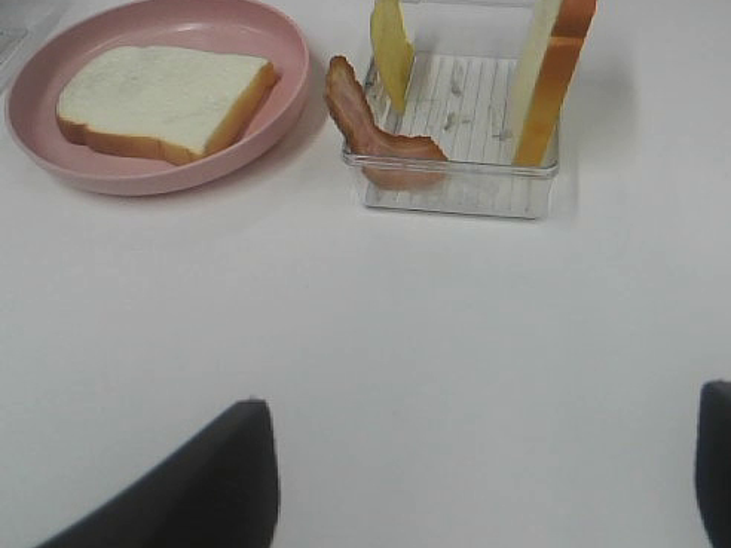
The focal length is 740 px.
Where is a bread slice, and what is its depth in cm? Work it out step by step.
Position in the image: (173, 104)
Endpoints: (61, 92), (252, 114)
Size in pixels = √((252 - 61)² + (114 - 92)²) = 192 px
Actual size ≈ 13.0 cm
Distance from the camera = focal length × actual size / size in pixels = 740 × 13.0 / 192 = 50.1 cm
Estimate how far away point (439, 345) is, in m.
0.415
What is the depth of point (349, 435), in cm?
37.9
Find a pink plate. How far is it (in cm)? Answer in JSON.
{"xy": [213, 23], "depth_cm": 59.5}
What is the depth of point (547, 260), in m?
0.455
